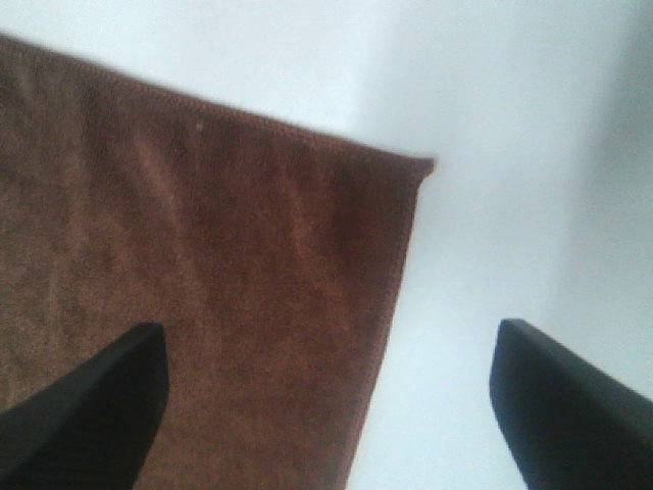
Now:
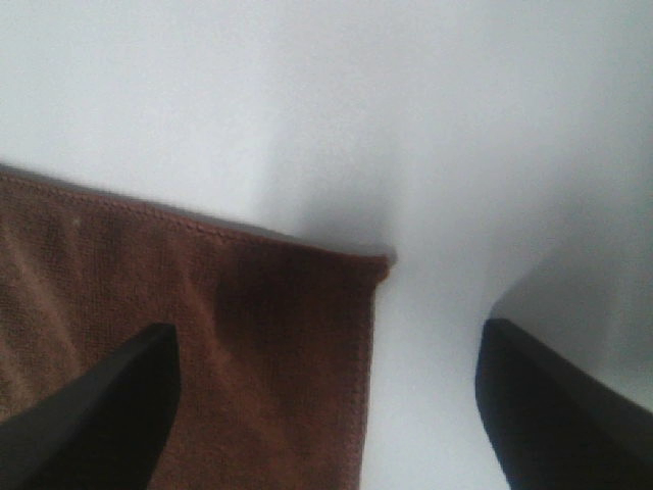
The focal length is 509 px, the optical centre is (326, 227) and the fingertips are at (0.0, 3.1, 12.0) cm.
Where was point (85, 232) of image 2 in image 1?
[206, 134]
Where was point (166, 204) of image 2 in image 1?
[273, 115]
